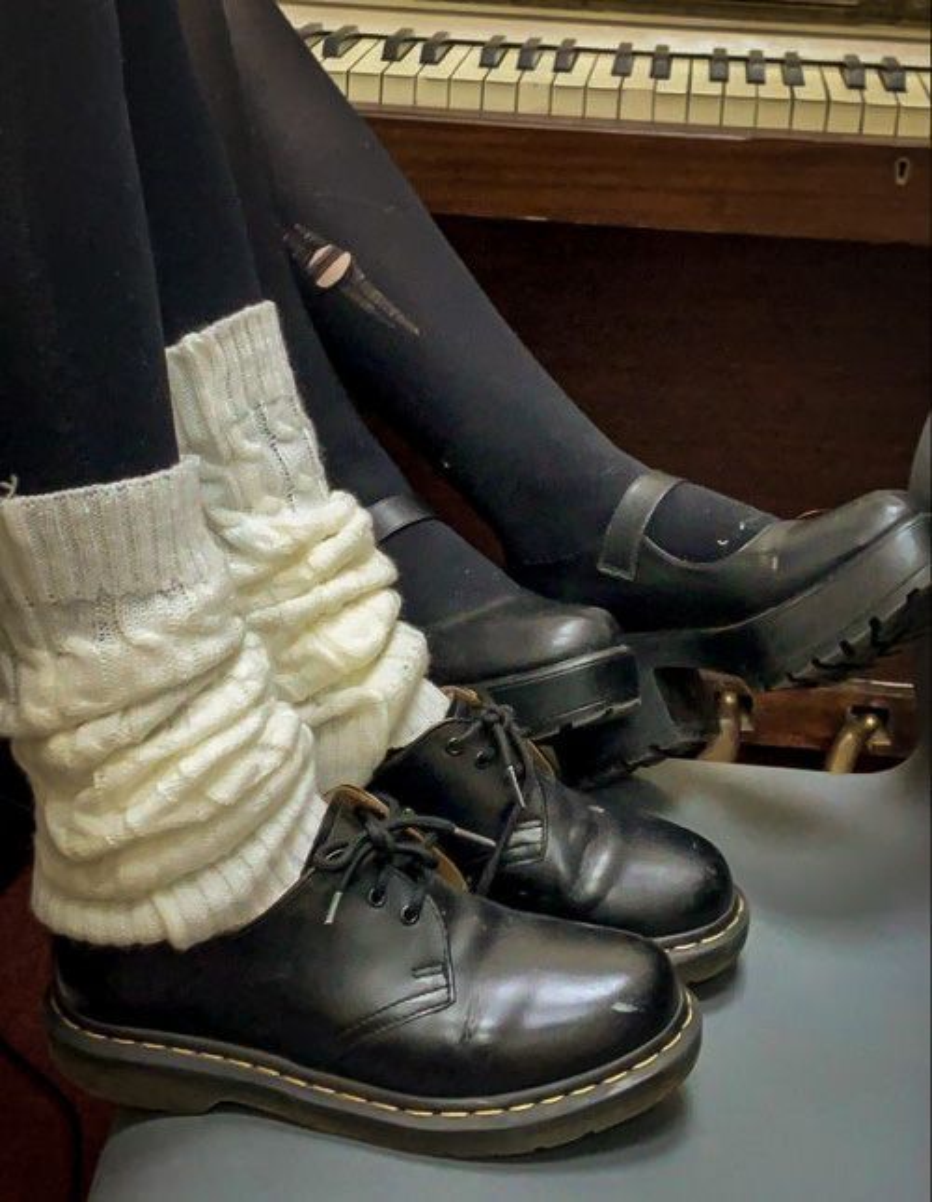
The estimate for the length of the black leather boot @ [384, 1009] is 282 mm.
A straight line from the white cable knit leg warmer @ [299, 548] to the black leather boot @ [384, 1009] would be 207 mm long.
